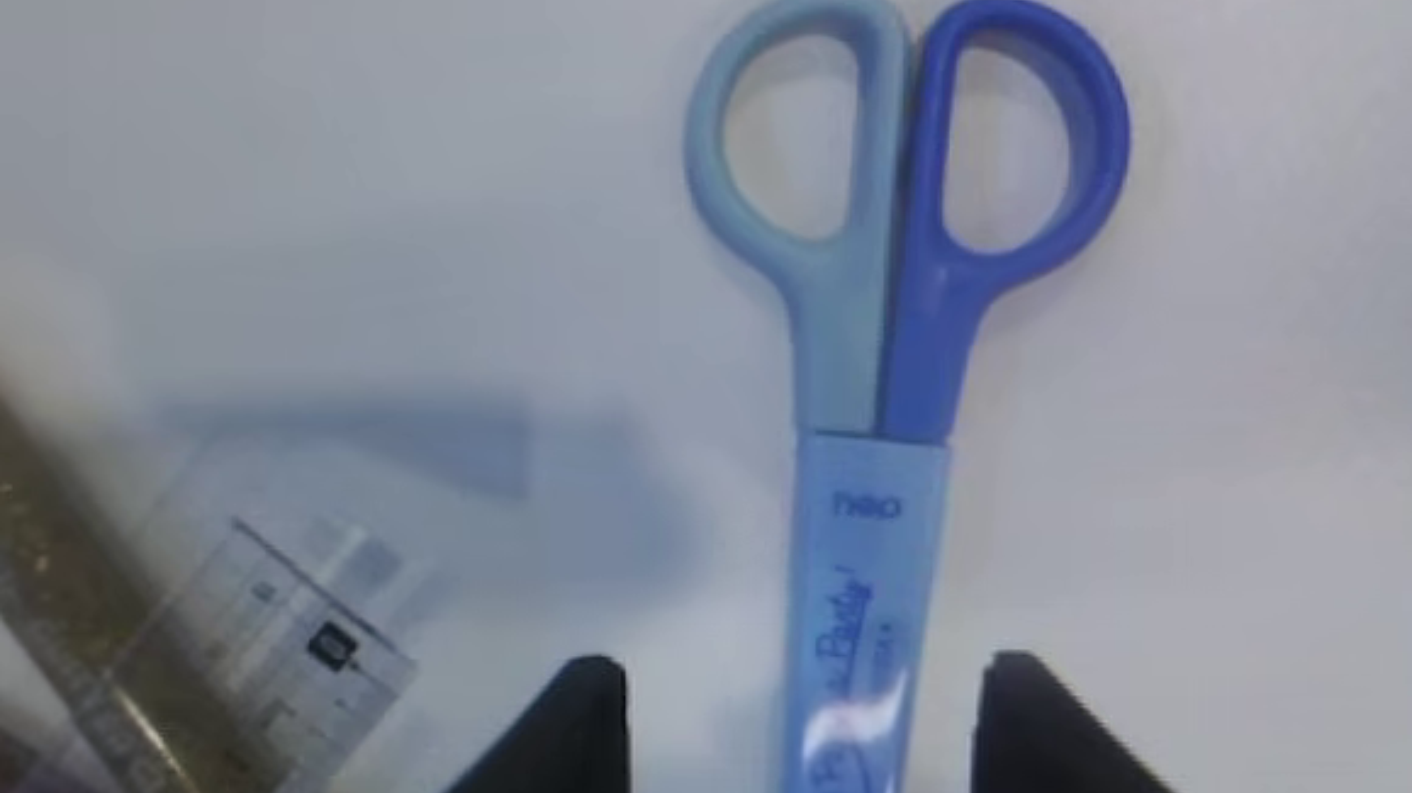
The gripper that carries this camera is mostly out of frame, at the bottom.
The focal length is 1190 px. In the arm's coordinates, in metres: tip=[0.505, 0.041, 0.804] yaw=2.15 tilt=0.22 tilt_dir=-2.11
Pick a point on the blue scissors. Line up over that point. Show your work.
Blue scissors: at (877, 439)
Spot straight below the gripper: (828, 649)
Gap right in the picture ≈ 0.006 m
Gap up in the picture ≈ 0.027 m
Picture right, in the arm's axes = (cos(yaw), sin(yaw)) = (cos(2.15), sin(2.15)) = (-0.547, 0.837)
Picture up, in the arm's axes = (-sin(yaw), cos(yaw)) = (-0.837, -0.547)
Move = gap right × picture right + gap up × picture up = 0.006 × (-0.547, 0.837) + 0.027 × (-0.837, -0.547) = (-0.026, -0.010) m
New position = tip + move = (0.505, 0.041) + (-0.026, -0.010) = (0.479, 0.031) m
Distance to move = √((-0.026)² + (-0.010)²) = 0.028 m
Already lined up (within 0.02 m)? 0.028 ≥ 0.02, so no
